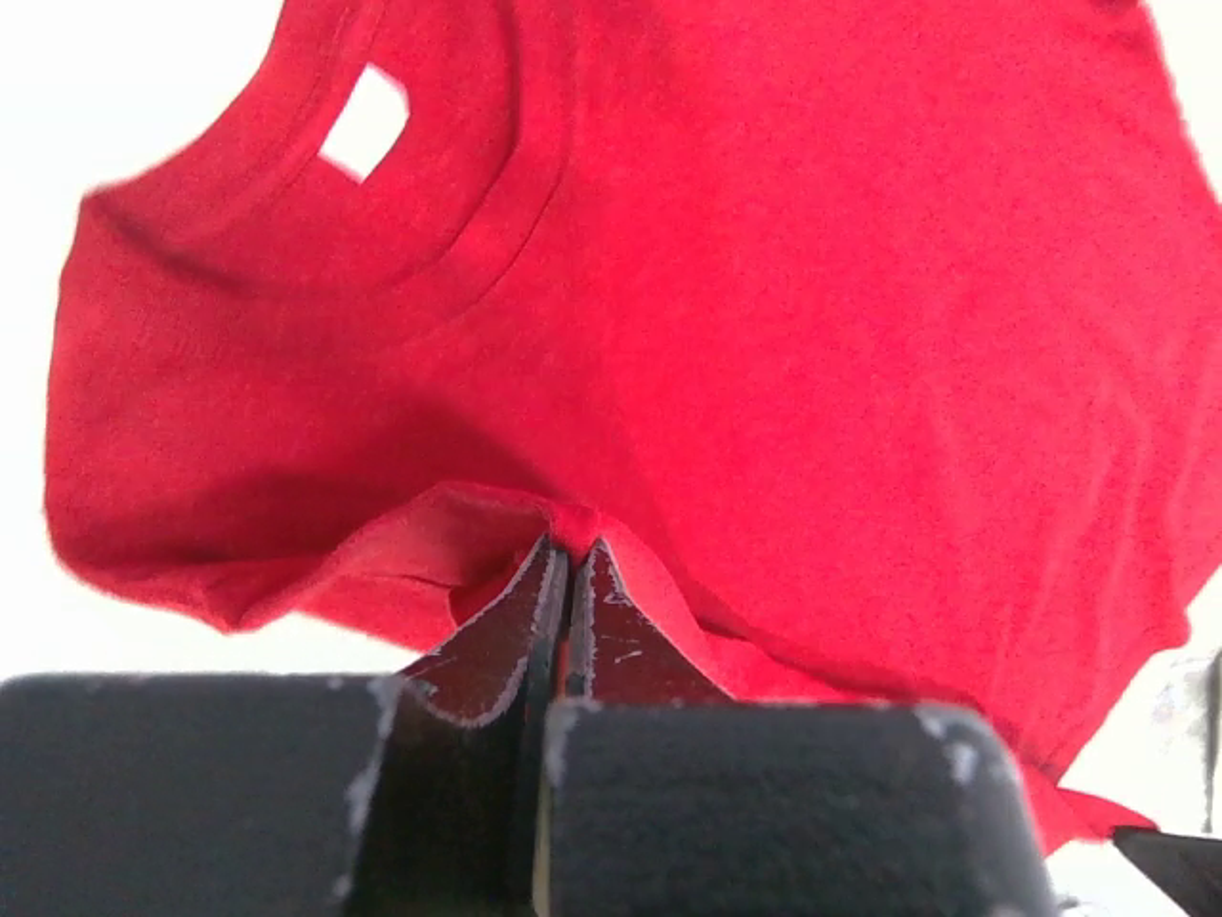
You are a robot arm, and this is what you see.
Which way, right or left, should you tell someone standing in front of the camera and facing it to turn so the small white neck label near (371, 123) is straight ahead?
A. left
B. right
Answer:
B
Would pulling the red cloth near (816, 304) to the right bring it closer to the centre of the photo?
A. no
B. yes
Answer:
A
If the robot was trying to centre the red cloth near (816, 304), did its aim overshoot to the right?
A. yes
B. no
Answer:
B
